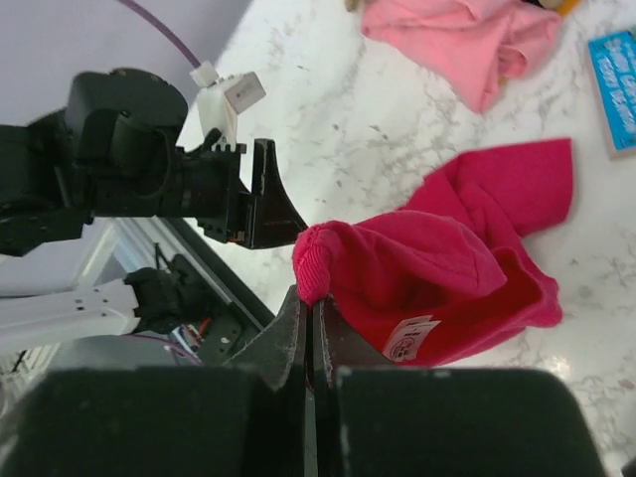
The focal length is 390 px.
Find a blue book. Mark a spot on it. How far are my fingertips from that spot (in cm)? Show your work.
Where the fingertips would meet: at (311, 293), depth ≈ 14.9 cm
Blue book: at (612, 52), depth ≈ 39.8 cm
Forward = object depth - fingertip depth = 39.8 - 14.9 = 24.9 cm
Right of the fingertips ≈ 30.9 cm
Down from the fingertips ≈ -21.4 cm
Distance = sqrt(forward^2 + right^2 + down^2) = sqrt(24.9^2 + 30.9^2 + (-21.4)^2) = 45.1 cm
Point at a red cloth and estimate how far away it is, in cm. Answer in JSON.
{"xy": [444, 257], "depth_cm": 20.0}
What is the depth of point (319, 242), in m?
0.135
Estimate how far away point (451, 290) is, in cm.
20.6
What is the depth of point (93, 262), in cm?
81.2
